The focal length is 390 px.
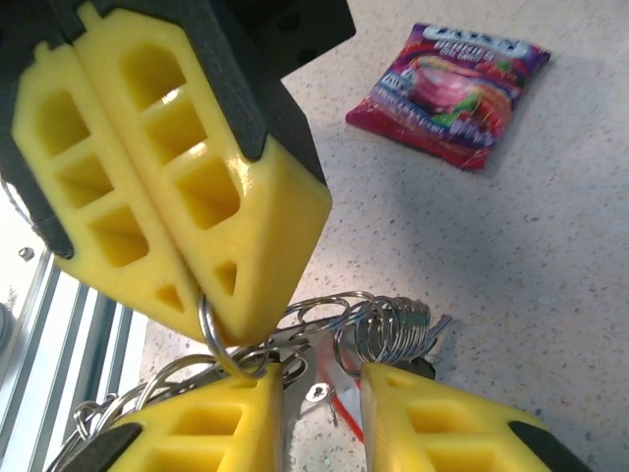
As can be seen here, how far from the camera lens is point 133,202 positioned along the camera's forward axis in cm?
7.0

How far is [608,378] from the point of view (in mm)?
227

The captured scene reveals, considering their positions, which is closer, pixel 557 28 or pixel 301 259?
pixel 301 259

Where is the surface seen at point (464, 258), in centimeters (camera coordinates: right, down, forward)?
(10.7, 1.3, 27.8)

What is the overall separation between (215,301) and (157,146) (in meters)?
0.030

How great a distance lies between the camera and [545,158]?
1.022ft

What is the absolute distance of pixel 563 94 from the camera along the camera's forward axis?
344mm

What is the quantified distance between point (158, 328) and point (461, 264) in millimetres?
224

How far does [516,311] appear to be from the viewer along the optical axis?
0.254 meters

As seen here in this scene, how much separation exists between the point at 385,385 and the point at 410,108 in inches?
11.56

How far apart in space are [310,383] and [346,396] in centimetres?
2.5

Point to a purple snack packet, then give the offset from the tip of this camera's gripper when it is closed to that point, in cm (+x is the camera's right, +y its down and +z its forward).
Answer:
[452, 89], offset (11.5, -16.2, 23.3)

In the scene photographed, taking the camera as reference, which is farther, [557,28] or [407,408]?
[557,28]

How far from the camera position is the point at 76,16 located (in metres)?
0.069

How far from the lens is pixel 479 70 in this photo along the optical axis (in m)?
0.327

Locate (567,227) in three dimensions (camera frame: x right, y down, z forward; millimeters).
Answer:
(184, -9, 279)

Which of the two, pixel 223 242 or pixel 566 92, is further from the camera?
pixel 566 92

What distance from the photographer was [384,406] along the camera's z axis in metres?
0.069
